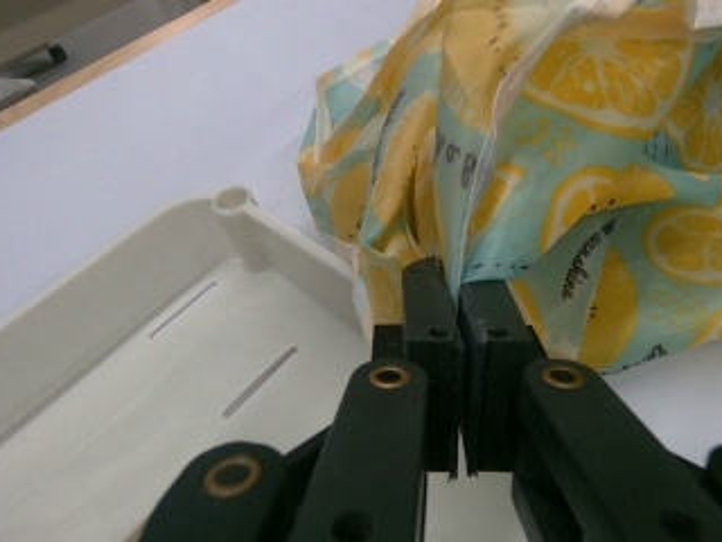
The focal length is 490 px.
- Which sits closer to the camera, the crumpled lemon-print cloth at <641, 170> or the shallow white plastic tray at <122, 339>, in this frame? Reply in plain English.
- The crumpled lemon-print cloth, by the look of it.
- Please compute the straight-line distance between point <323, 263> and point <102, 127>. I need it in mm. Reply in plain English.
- Estimated: 237 millimeters.
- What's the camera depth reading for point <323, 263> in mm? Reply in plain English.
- Its depth is about 171 millimeters.
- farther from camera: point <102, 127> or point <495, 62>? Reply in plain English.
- Point <102, 127> is the farther one.
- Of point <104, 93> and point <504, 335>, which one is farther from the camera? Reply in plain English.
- Point <104, 93> lies farther out.
